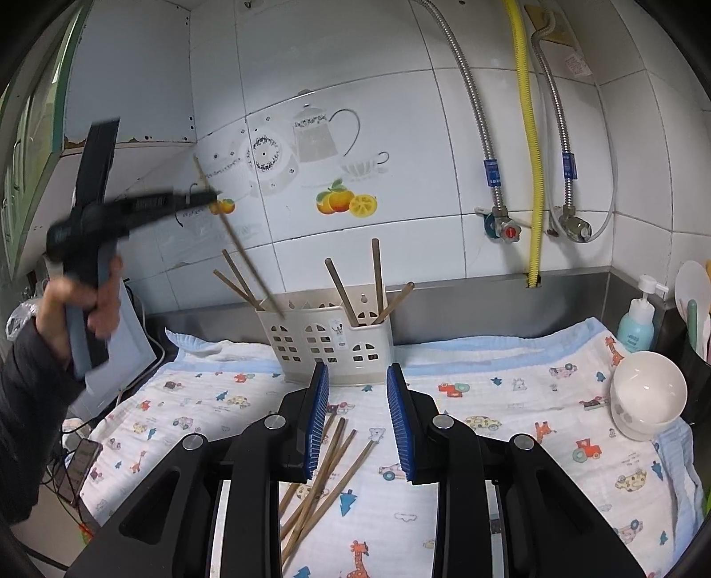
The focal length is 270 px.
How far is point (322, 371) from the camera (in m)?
0.113
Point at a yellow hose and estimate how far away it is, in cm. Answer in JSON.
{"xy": [534, 219], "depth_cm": 35.8}
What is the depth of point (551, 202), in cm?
33.3
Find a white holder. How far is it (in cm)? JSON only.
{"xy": [314, 330], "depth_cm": 38.2}
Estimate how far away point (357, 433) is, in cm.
32.6
